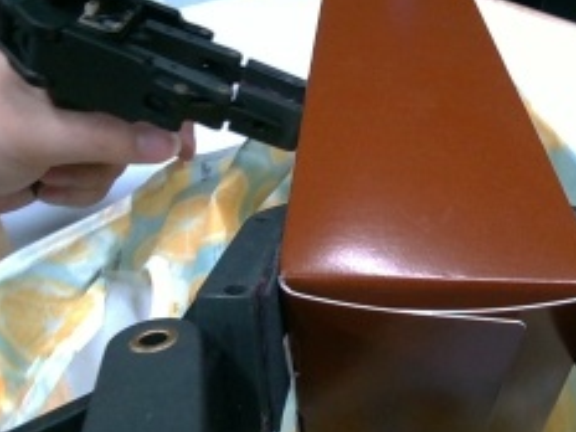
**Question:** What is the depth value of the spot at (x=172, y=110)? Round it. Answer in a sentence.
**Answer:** The camera sees the spot at (x=172, y=110) at a depth of 0.24 m.

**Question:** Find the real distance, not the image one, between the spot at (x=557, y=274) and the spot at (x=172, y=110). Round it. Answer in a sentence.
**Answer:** The direct distance between the spot at (x=557, y=274) and the spot at (x=172, y=110) works out to 0.19 m.

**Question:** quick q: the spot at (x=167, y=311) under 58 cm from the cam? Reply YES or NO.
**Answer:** YES

